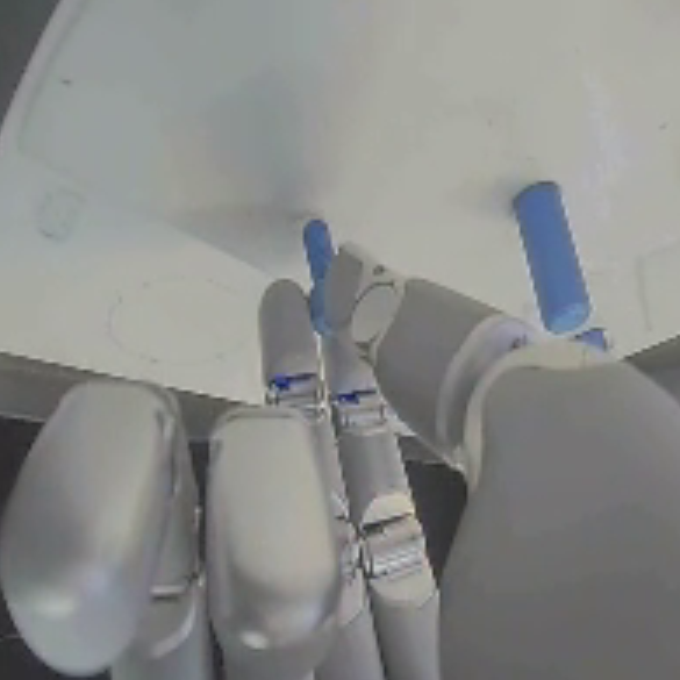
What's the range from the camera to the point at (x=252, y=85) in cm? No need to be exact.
12
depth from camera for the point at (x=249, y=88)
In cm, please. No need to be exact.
12
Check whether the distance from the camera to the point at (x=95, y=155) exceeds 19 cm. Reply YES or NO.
NO
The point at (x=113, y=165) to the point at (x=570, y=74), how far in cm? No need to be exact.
13
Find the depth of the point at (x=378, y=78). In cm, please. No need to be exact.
12
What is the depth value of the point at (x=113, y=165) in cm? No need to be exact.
13
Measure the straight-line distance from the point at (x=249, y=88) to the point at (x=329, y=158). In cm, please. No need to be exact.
3
